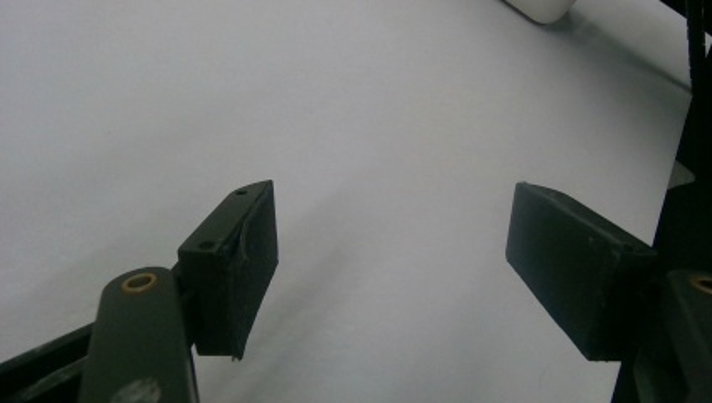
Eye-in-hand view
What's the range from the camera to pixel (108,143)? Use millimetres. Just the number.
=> 160
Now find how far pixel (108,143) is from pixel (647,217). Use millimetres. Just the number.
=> 314
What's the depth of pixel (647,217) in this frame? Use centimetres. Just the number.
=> 23.8
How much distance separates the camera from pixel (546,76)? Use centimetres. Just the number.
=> 28.6
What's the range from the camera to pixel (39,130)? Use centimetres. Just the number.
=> 15.4
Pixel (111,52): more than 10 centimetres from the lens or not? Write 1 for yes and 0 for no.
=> 1
